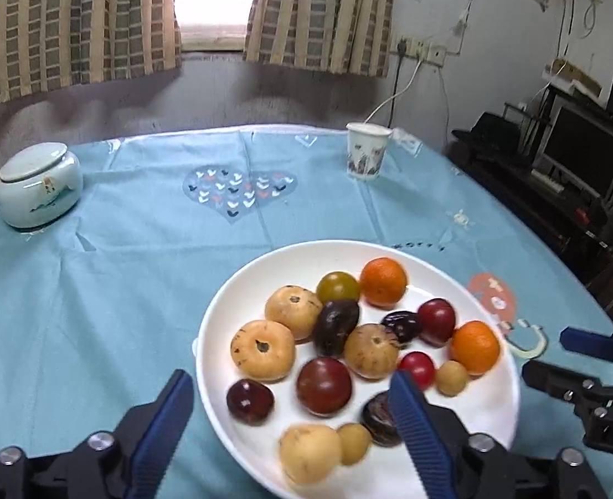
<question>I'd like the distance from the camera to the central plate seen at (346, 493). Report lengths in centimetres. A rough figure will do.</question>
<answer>17 cm</answer>
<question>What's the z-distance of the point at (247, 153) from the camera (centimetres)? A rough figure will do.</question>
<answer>55 cm</answer>
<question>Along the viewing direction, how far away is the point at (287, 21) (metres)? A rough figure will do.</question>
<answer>0.83 m</answer>
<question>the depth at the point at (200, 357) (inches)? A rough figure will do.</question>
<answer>8 in</answer>
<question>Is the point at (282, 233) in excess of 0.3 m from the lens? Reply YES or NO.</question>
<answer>YES</answer>
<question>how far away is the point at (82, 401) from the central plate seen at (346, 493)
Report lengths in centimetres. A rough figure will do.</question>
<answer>20 cm</answer>
